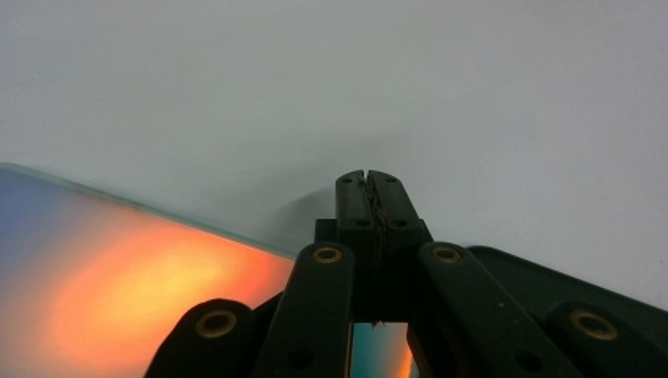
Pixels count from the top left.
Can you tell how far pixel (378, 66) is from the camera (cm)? Somewhere near 15.3 cm.
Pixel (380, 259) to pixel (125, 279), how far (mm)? I'd say 80 mm.
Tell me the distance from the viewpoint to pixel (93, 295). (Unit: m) Maybe 0.101 m.
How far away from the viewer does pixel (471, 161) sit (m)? About 0.133 m from the camera.
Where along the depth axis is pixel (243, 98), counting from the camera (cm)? About 13.9 cm from the camera.
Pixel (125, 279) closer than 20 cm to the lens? yes
